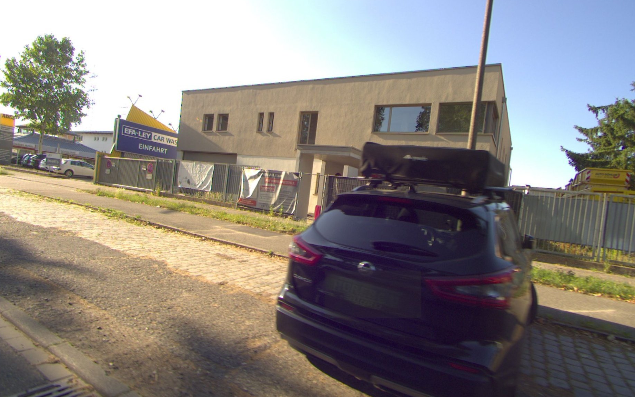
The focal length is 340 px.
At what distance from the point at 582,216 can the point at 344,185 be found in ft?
24.8

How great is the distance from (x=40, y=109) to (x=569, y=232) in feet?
151

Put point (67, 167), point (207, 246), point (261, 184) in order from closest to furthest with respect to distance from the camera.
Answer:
point (207, 246) < point (261, 184) < point (67, 167)

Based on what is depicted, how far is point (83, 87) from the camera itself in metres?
41.3

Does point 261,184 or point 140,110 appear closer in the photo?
point 261,184

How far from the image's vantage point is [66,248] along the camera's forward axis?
20.4 feet

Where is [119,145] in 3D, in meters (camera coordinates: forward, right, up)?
(25.41, -14.79, 3.79)

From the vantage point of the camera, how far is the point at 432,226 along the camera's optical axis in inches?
93.3

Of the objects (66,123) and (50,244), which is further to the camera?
(66,123)

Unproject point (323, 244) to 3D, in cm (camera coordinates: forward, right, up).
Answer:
(248, 4, -32)

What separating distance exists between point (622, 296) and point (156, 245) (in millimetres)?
9282

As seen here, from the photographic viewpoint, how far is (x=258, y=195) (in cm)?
1566

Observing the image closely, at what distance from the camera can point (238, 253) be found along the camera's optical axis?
7277mm

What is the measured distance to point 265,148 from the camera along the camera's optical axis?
22116 millimetres

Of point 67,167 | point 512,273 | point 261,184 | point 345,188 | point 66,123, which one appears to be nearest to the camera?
point 512,273

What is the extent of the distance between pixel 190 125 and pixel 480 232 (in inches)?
1055

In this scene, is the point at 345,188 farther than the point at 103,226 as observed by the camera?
Yes

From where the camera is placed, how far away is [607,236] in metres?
9.39

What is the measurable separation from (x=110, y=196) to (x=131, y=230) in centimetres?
823

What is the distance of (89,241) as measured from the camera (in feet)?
22.6

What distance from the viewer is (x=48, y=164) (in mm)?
30664

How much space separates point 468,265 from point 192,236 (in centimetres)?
769

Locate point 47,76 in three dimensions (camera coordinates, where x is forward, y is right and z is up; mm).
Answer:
(36747, -28975, 12584)
